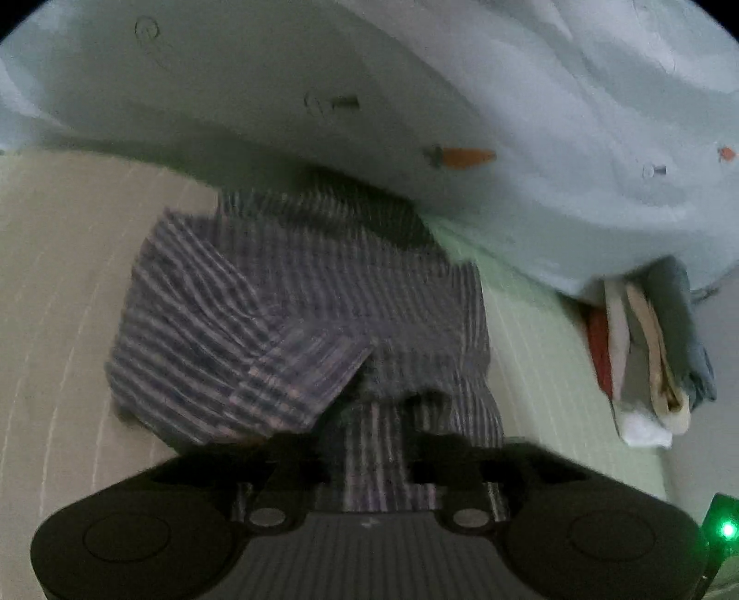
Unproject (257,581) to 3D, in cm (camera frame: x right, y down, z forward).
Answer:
(-1.7, 3.9, 4.2)

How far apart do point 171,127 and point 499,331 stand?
1.529 ft

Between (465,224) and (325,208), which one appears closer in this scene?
(325,208)

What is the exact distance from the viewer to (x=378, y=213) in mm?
392

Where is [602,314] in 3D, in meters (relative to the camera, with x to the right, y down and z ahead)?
(0.462, -0.039, 0.566)

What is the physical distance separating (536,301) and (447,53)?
0.441m

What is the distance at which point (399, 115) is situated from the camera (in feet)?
0.856

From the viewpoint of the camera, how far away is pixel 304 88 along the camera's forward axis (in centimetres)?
24.4

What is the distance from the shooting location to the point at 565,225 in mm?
390

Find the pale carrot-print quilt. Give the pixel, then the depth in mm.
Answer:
[531,93], 224 mm

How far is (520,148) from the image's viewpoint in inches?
11.10

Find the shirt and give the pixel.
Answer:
(296, 314)

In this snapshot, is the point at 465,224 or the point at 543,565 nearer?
the point at 543,565

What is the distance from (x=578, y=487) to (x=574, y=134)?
34.5 cm

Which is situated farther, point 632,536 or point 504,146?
point 504,146

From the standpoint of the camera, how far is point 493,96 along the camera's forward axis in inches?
9.18

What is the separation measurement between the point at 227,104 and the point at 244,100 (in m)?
0.020

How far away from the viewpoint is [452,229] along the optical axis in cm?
45.3

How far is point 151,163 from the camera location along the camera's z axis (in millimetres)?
312
